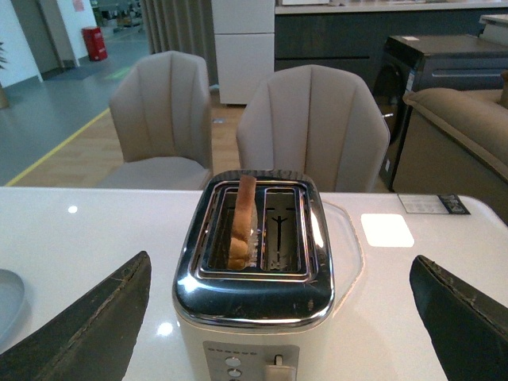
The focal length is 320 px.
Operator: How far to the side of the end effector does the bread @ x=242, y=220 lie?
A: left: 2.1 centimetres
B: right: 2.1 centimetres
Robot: A: left: 2.1 centimetres
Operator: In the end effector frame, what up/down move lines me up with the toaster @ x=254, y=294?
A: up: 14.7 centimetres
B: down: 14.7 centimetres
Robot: B: down: 14.7 centimetres
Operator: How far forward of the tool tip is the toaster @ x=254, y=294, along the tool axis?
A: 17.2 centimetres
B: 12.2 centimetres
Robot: B: 12.2 centimetres
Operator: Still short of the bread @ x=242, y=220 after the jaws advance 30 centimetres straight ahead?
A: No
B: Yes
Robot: A: No
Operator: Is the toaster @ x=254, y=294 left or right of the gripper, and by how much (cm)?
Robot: left: 0.8 centimetres
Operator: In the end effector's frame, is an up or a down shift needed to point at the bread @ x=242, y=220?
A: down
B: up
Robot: A: down
